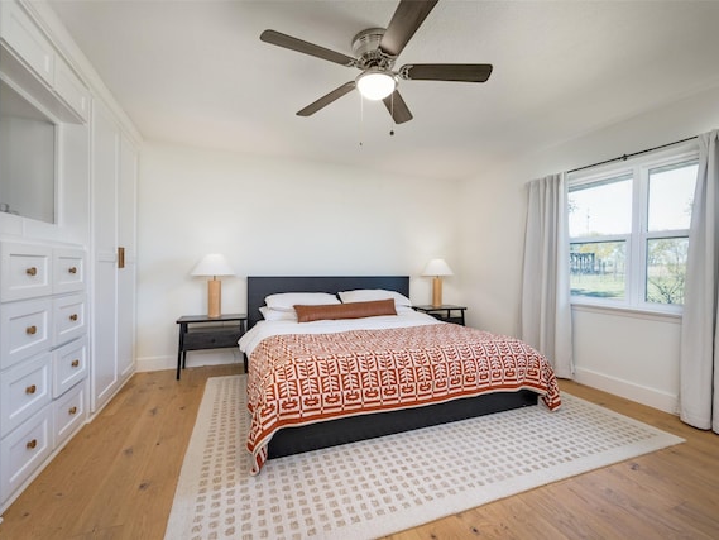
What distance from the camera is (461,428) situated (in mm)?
2322

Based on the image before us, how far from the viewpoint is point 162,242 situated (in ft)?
12.3

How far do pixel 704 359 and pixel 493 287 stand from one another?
7.25 ft

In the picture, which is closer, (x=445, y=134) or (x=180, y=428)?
(x=180, y=428)

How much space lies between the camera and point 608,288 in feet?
10.1

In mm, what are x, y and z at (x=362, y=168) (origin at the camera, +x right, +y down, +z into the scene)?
(49, -1344, 4472)

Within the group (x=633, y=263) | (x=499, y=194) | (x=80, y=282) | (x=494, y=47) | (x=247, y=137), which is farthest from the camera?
(x=499, y=194)

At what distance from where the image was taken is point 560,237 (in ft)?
10.8

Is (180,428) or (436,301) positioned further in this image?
(436,301)

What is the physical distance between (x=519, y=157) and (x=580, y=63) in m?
1.83

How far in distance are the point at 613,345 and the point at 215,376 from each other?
3.85m

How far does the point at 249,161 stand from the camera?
4.02 meters

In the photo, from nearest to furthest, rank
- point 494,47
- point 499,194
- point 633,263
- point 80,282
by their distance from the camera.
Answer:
1. point 494,47
2. point 80,282
3. point 633,263
4. point 499,194

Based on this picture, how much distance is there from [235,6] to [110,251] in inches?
83.6

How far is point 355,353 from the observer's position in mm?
2238

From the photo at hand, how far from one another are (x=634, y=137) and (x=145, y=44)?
373cm

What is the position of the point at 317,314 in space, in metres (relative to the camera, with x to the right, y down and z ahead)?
(-0.41, 0.45, 3.42)

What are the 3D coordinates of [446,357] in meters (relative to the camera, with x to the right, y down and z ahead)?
(0.62, 0.61, 2.33)

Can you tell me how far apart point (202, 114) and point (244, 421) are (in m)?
2.56

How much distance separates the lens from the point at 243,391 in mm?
3091

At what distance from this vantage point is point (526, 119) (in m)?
2.95

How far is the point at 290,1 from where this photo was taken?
172 centimetres
